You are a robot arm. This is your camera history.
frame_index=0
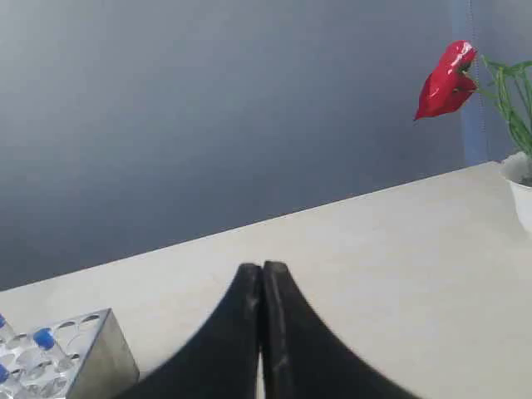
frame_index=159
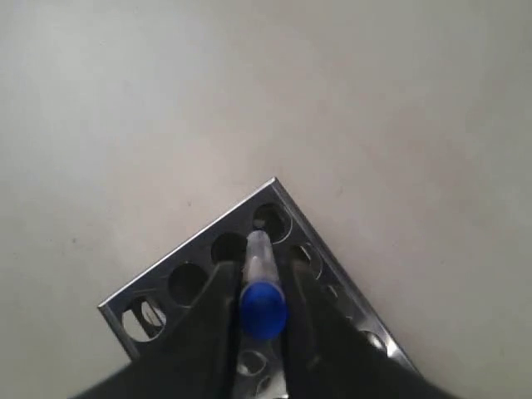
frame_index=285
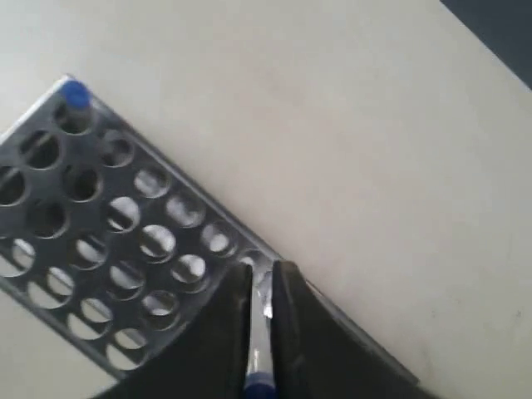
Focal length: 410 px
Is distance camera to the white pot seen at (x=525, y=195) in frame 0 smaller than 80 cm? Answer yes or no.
Yes.
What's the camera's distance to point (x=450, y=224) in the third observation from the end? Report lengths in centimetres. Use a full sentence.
Seen from the camera, point (x=450, y=224) in the third observation from the end lies at a depth of 56.7 cm.
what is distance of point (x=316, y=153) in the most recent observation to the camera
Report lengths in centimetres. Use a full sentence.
Looking through the camera, point (x=316, y=153) in the most recent observation is about 34.4 cm away.
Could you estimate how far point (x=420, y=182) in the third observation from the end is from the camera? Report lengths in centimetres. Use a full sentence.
Point (x=420, y=182) in the third observation from the end has a depth from the camera of 70.6 cm.
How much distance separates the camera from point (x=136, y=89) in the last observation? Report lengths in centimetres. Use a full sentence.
Measured from the camera, point (x=136, y=89) in the last observation is 31.8 cm away.
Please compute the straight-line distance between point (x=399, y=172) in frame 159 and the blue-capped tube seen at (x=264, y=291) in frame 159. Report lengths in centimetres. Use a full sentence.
The blue-capped tube seen at (x=264, y=291) in frame 159 lies at a distance from point (x=399, y=172) in frame 159 of about 22.9 cm.
